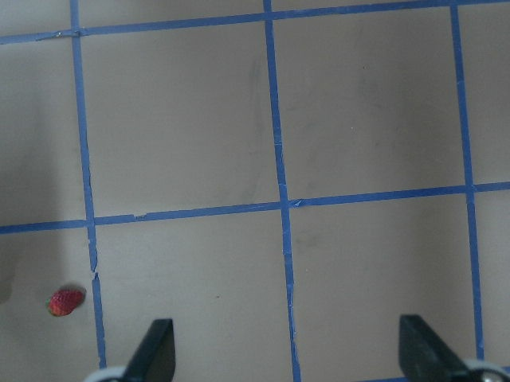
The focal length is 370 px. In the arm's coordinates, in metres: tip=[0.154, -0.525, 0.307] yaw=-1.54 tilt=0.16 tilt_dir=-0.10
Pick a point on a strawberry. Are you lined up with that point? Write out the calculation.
Strawberry: at (64, 300)
Spot straight below the gripper: (264, 250)
Error right in the image ≈ -0.240 m
Error up in the image ≈ -0.051 m
Image right, in the arm's axes = (cos(yaw), sin(yaw)) = (cos(-1.54), sin(-1.54)) = (0.031, -1.000)
Image up, in the arm's axes = (-sin(yaw), cos(yaw)) = (1.000, 0.031)
Move = error right · image right + error up · image up = -0.240 · (0.031, -1.000) + (-0.051) · (1.000, 0.031) = (-0.058, 0.238) m
New position = tip + move = (0.154, -0.525) + (-0.058, 0.238) = (0.096, -0.287) m
Distance to move = √((-0.058)² + 0.238²) = 0.245 m
Lined up (within 0.02 m)? 0.245 ≥ 0.02, so no
